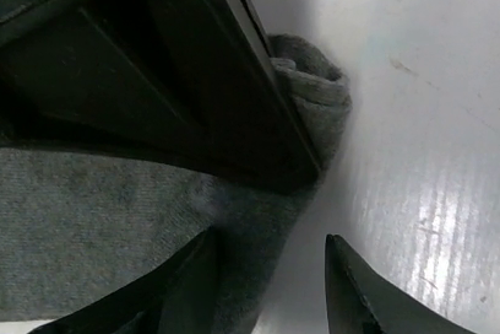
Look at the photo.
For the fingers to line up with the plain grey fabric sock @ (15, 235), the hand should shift 3.5 inches left.
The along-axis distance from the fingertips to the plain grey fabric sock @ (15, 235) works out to 0.4 inches.
